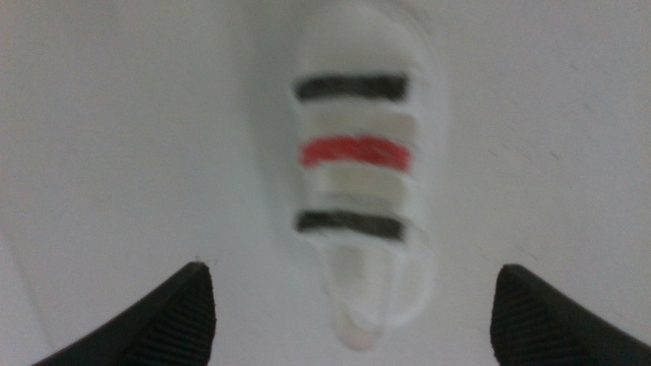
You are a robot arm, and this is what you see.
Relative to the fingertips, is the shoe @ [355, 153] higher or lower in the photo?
The shoe @ [355, 153] is higher in the photo.

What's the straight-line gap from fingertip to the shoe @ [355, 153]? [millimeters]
The shoe @ [355, 153] sits 55 millimeters from the gripper's fingertips.

